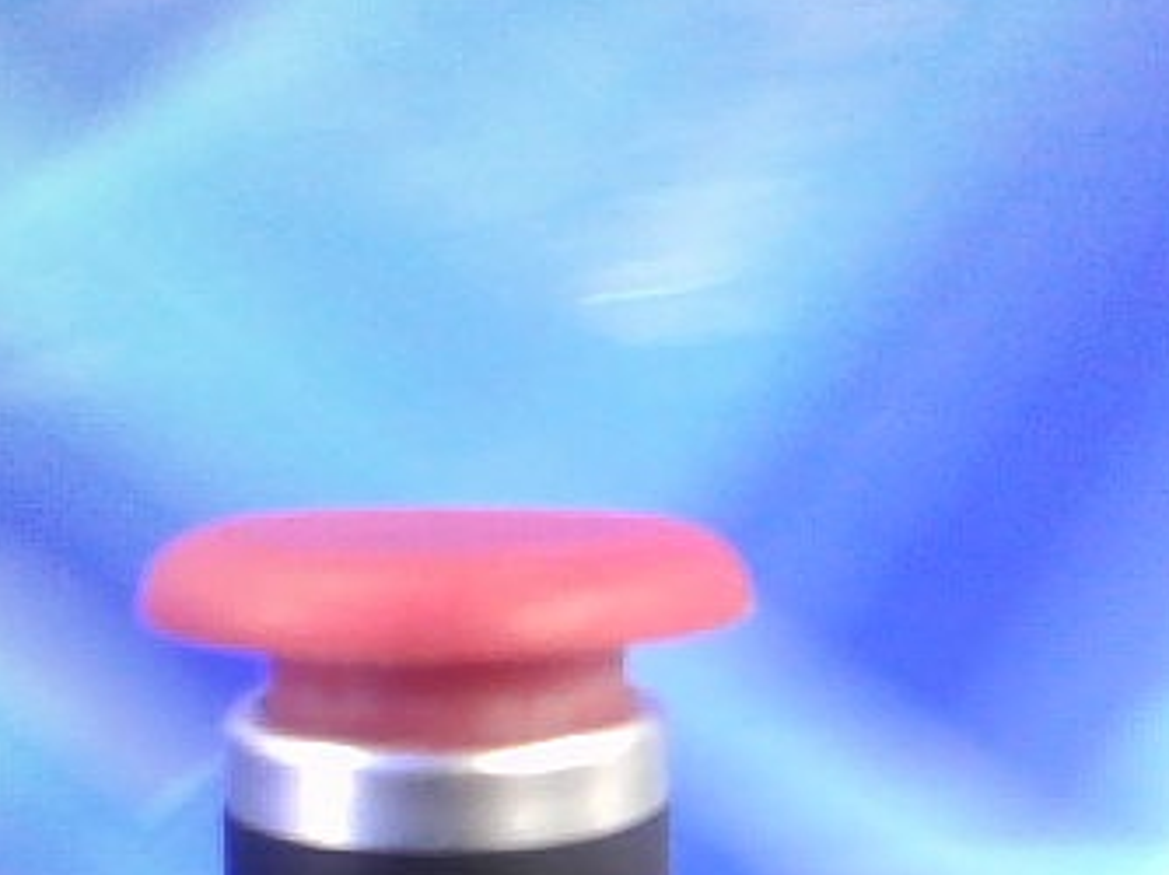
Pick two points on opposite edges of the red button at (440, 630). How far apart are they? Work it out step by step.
Physical size ≈ 3.3 cm
Edges: (166, 630), (694, 630)
Size in pixels = 694 - 166 = 528 px
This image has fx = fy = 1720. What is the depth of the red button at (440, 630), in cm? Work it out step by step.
Depth = focal length · physical size / size in pixels = 1720 · 3.3 / 528 = 10.8 cm
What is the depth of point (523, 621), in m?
0.101
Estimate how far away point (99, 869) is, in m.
0.204
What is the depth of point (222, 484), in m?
0.224
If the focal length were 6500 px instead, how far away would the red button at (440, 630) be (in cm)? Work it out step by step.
Depth = focal length · physical size / size in pixels = 6500 · 3.3 / 528 = 40.6 cm
